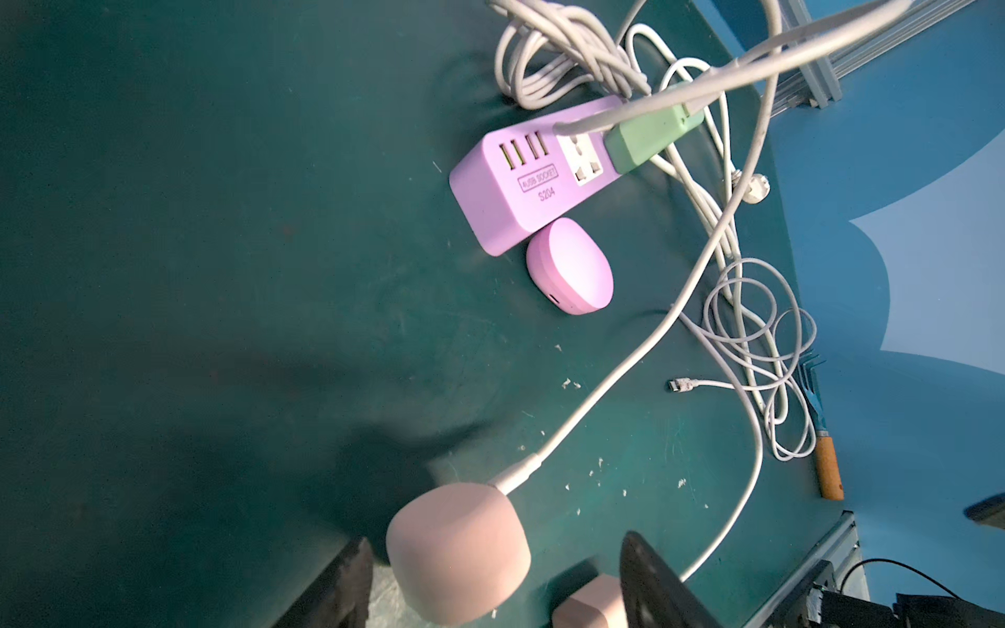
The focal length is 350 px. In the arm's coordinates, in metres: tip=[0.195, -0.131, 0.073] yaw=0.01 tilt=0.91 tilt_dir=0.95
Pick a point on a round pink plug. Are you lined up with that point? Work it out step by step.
Round pink plug: pixel (460, 552)
Going straight down, the gripper lands at: (450, 522)
Error right in the picture ≈ 0.002 m
Error up in the picture ≈ -0.008 m
Picture right, in the arm's axes = (cos(yaw), sin(yaw)) = (cos(0.01), sin(0.01)) = (1.000, 0.010)
Picture up, in the arm's axes = (-sin(yaw), cos(yaw)) = (-0.010, 1.000)
Move = error right × picture right + error up × picture up = 0.002 × (1.000, 0.010) + (-0.008) × (-0.010, 1.000) = (0.002, -0.008) m
Goal = tip + move = (0.195, -0.131) + (0.002, -0.008) = (0.197, -0.139) m
Length of the move = √(0.002² + (-0.008)²) = 0.008 m
Lined up (within 0.02 m)? 0.008 < 0.02, so yes
